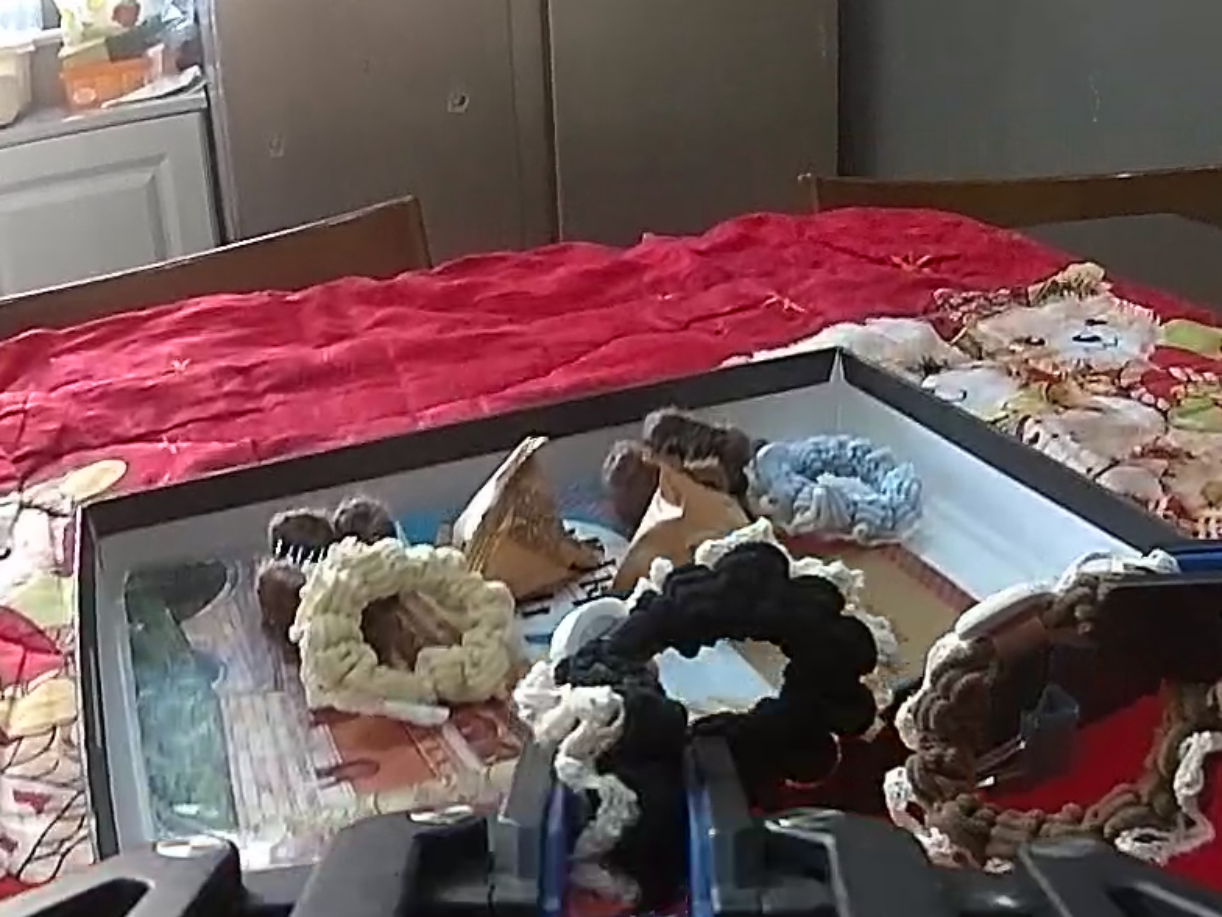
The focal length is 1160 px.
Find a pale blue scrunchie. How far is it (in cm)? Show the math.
Position in the image: (848, 487)
Opposite edges: (748, 473), (920, 499)
Size in pixels = sqrt((920 - 748)^2 + (499 - 473)^2) = 174 px
Physical size ≈ 6.4 cm
Distance = focal length * physical size / size in pixels = 1160 * 6.4 / 174 = 42.7 cm
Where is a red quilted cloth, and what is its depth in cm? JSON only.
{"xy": [398, 346], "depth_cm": 61.0}
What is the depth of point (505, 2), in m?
1.471
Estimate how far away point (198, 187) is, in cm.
174.1
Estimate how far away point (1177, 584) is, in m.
0.190
